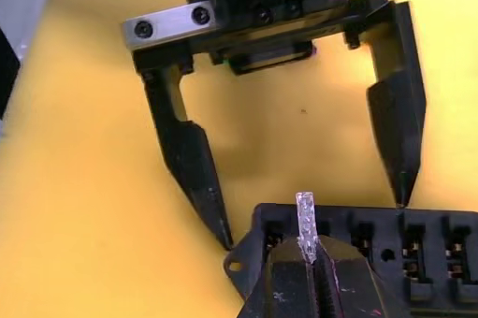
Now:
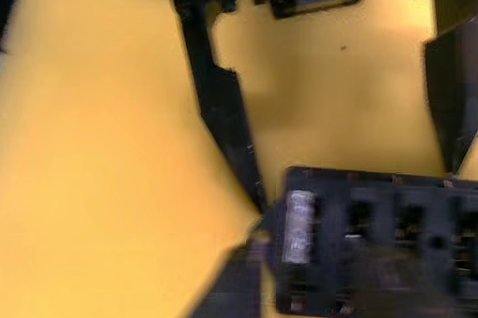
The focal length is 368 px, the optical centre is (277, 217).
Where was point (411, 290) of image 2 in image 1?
on the gripper
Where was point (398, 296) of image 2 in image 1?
on the gripper
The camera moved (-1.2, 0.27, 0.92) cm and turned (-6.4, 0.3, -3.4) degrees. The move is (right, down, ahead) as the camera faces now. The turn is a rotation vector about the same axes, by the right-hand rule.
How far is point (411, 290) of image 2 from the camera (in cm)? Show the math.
Same point in image 1: it moves with the camera, so can't triangulate
Depth by eye ≈ 7.2 cm
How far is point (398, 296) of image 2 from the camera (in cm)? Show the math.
Same point in image 1: it moves with the camera, so can't triangulate
Depth by eye ≈ 7.0 cm
